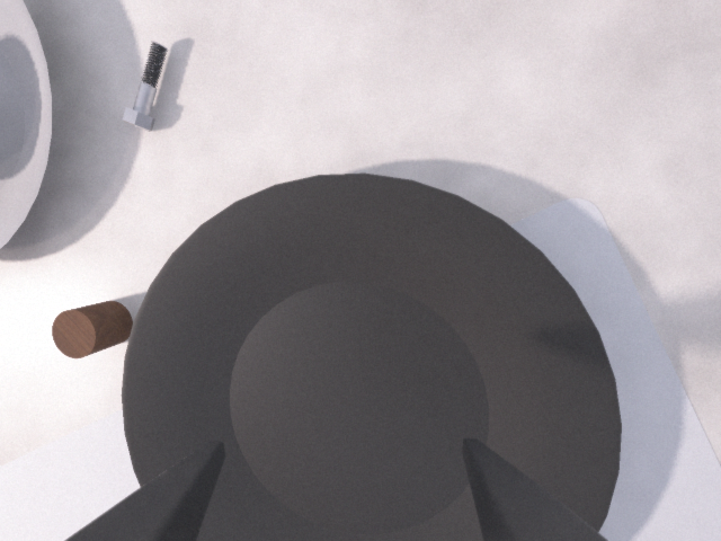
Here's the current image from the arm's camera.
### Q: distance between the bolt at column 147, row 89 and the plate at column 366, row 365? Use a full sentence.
From the bolt at column 147, row 89 to the plate at column 366, row 365 it is 7.0 inches.

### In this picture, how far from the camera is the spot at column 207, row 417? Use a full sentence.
Along the camera's viewing axis, the spot at column 207, row 417 is 8.0 inches out.

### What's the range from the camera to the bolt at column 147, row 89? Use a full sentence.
The camera's distance to the bolt at column 147, row 89 comes out to 7.4 inches.

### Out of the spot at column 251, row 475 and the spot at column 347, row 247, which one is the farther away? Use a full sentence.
Ranking the spot at column 251, row 475 and the spot at column 347, row 247 by depth, the farther comes out as the spot at column 251, row 475.

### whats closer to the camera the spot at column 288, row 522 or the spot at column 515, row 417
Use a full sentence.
In the comparison between the spot at column 288, row 522 and the spot at column 515, row 417, the closer to the camera is the spot at column 515, row 417.

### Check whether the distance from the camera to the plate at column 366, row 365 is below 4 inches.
No.

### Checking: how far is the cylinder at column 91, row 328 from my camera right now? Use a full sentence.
The estimated depth of the cylinder at column 91, row 328 from the camera is 7.4 inches.

